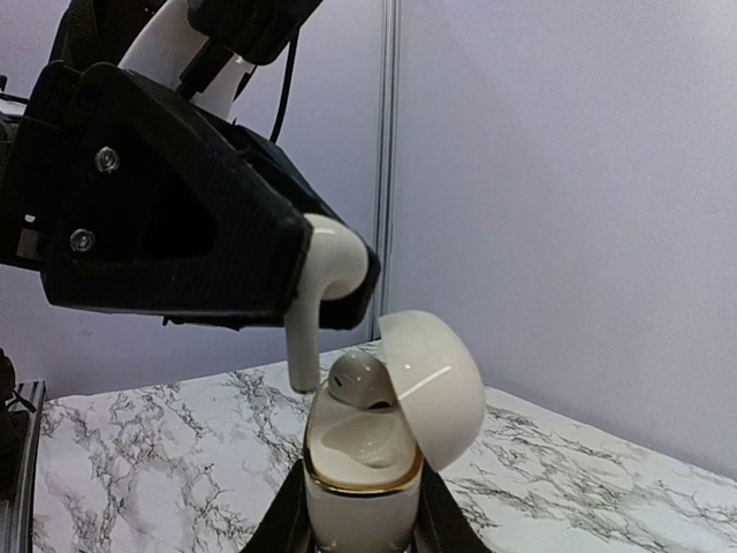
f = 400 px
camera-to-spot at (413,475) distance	6.2 cm
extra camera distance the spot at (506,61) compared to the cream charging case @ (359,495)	54.7 cm
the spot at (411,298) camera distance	85.9 cm
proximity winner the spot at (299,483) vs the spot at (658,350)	the spot at (299,483)
